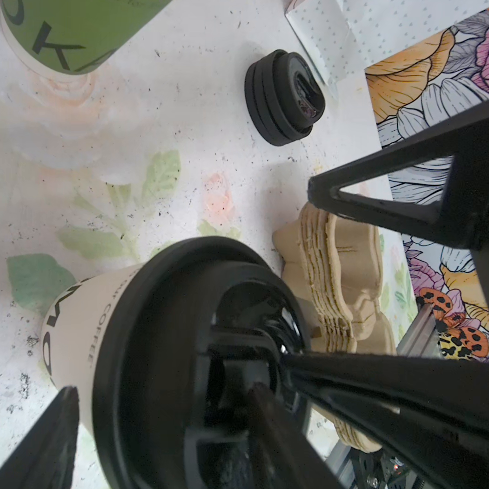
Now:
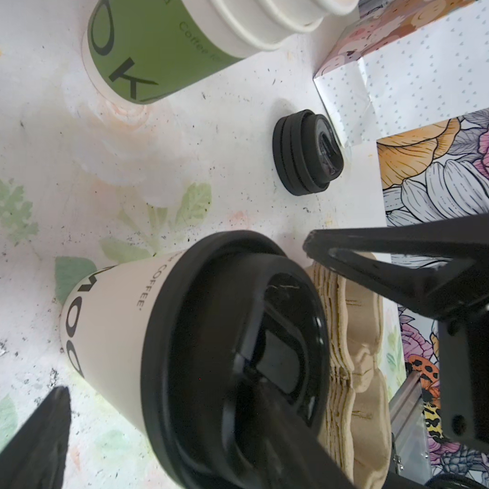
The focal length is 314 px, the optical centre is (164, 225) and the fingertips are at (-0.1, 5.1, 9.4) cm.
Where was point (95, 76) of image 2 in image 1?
[19, 51]
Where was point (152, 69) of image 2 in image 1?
[73, 30]
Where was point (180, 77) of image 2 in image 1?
[107, 34]
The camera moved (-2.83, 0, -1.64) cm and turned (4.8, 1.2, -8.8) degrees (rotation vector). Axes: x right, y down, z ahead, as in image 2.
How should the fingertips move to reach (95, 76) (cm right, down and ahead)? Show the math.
Match in image 1: (19, 51)
Lens distortion: small
Without the rotation = (19, 51) rotated by (-4.8, -1.2, 8.8) degrees = (43, 63)
Disparity in x = 43 - 95 = -52 px
Pixels from centre = 43 - 164 = -121 px
Depth = (focal length * move right - pixels from centre * move ahead) / disparity = (314 * (-2.83) - (-121) * (-1.64)) / (-52) = (-888.62 - 198.44) / (-52) = -1087.06 / (-52) = 20.9 cm
Right of the camera: about -4.6 cm
Down from the camera: about -9.4 cm
From the fingertips = (right, down, depth) - fingertips = (-4.6, -9.4, 20.9) - (-0.1, 5.1, 9.4) = (-4.5, -14.5, 11.5) cm
Between the fingers? no
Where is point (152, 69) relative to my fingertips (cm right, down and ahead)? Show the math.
Match in image 1: (73, 30)
Lens distortion: small
Without the rotation = (73, 30) rotated by (-4.8, -1.2, 8.8) degrees = (98, 52)
Disparity in x = 98 - 152 = -54 px
Pixels from centre = 98 - 164 = -66 px
Depth = (focal length * move right - pixels from centre * move ahead) / disparity = (314 * (-2.83) - (-66) * (-1.64)) / (-54) = (-888.62 - 108.24) / (-54) = -996.86 / (-54) = 18.5 cm
Right of the camera: about -0.7 cm
Down from the camera: about -8.6 cm
From the fingertips = (right, down, depth) - fingertips = (-0.7, -8.6, 18.5) - (-0.1, 5.1, 9.4) = (-0.6, -13.7, 9.1) cm
Between the fingers? no
